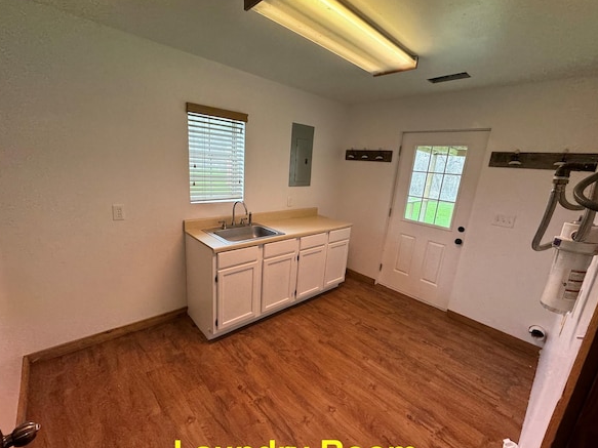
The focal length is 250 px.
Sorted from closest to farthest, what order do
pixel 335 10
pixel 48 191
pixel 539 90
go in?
pixel 335 10 → pixel 48 191 → pixel 539 90

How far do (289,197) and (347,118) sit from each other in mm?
1418

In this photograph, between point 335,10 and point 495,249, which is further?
point 495,249

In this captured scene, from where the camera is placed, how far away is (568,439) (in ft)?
1.69

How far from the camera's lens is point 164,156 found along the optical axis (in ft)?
6.92

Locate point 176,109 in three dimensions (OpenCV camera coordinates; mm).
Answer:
(-1008, -945, 2097)

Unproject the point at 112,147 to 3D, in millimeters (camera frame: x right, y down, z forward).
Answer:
(-1378, -566, 1867)

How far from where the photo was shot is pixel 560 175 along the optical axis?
102 centimetres

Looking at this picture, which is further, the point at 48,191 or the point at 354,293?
the point at 354,293

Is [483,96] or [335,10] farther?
[483,96]

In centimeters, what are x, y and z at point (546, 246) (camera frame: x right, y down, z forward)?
(112, 10, 116)

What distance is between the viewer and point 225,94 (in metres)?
2.33

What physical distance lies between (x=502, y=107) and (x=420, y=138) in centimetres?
75

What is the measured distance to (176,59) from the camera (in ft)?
6.68

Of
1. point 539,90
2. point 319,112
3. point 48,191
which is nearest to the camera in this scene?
point 48,191

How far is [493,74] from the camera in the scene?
2.10 m

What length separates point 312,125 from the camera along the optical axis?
3.15 meters

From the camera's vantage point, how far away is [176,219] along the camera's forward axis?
90.2 inches

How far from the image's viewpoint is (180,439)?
1.41 m

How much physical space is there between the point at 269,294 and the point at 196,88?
76.5 inches

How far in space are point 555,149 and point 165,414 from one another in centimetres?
350

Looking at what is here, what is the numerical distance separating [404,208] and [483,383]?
1.85 metres

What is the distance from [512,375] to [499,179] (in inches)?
66.4
